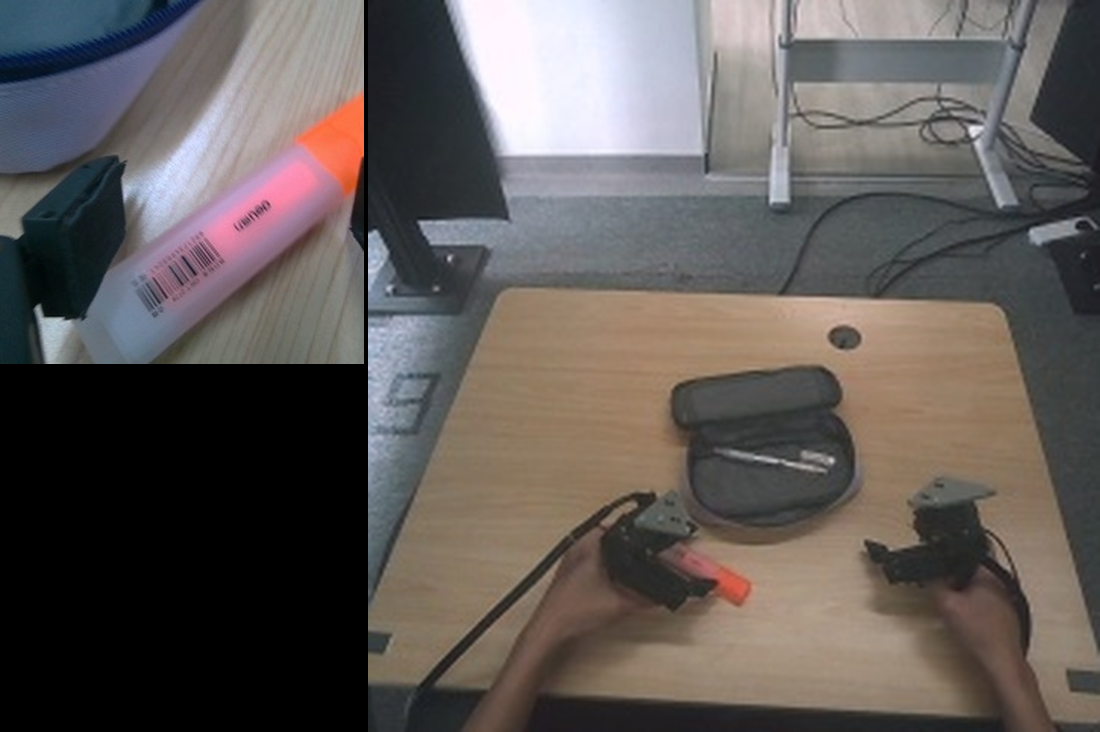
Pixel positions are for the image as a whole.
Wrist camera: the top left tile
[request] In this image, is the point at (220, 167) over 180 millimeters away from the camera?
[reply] no
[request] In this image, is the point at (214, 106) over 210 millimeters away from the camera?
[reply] no
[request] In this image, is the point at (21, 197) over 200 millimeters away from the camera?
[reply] no
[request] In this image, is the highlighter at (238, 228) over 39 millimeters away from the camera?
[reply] yes
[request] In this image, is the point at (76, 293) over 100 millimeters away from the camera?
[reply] no
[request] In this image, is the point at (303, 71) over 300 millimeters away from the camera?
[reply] no
